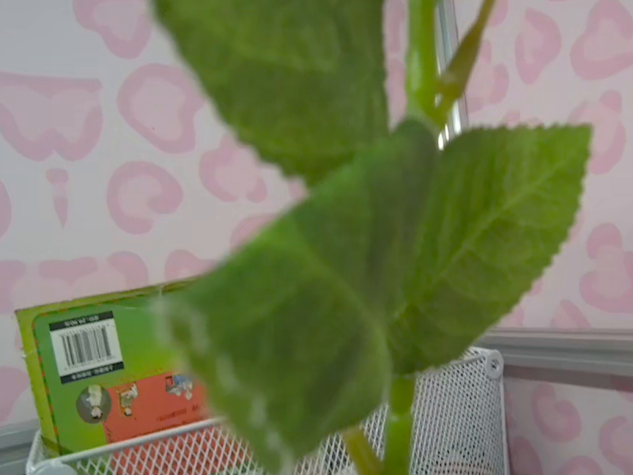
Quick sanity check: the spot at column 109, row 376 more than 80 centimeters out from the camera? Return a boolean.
False
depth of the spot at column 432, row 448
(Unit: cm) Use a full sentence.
Relative to the camera, the spot at column 432, row 448 sits at a depth of 40.1 centimeters.
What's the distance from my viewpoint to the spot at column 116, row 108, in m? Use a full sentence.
The depth of the spot at column 116, row 108 is 0.439 meters.
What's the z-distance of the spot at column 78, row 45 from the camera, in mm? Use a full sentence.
The depth of the spot at column 78, row 45 is 436 millimeters.
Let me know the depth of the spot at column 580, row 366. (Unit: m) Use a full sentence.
In camera coordinates, the spot at column 580, row 366 has a depth of 0.389 meters.
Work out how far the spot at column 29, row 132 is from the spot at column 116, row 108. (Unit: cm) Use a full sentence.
Measured point to point, the spot at column 29, row 132 and the spot at column 116, row 108 are 6.5 centimeters apart.
